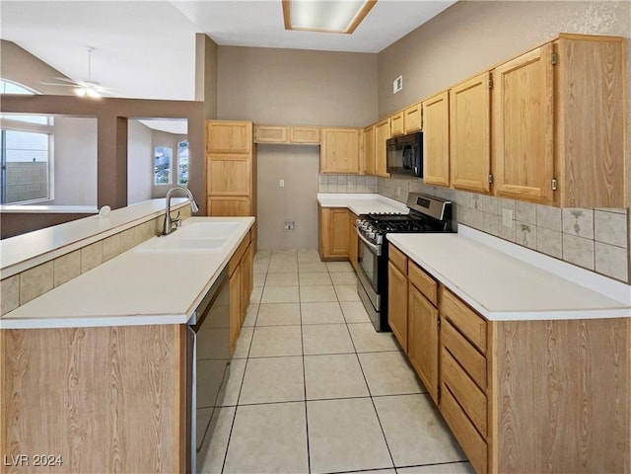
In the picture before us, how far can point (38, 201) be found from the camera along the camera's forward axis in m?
7.66

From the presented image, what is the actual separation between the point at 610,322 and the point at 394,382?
4.35 feet

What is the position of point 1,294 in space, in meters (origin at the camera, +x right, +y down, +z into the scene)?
(-1.08, 0.20, 1.24)

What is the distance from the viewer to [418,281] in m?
2.29

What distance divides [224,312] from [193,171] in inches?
139

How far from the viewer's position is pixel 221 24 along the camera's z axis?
4680mm

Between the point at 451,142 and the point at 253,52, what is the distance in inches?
167

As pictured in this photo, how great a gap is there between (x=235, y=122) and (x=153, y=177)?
7.98 metres

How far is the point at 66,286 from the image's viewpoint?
5.15ft

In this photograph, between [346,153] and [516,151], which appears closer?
[516,151]

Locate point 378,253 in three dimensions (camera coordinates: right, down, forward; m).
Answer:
(0.53, 0.14, 3.06)

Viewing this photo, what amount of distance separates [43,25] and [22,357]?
214 inches

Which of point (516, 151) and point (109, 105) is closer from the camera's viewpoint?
point (516, 151)

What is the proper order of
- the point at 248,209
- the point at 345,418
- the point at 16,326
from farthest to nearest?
the point at 248,209 > the point at 345,418 > the point at 16,326

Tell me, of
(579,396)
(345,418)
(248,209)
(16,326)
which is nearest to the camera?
(16,326)

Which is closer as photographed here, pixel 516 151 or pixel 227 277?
pixel 516 151

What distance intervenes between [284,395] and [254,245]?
3.90 metres

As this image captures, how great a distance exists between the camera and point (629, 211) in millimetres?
1531

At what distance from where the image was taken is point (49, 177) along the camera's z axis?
7.97 meters

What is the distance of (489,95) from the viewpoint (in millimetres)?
2053

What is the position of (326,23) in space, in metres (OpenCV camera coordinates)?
(0.14, -2.72, 4.60)

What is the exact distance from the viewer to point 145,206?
2.96m

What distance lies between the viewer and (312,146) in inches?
239
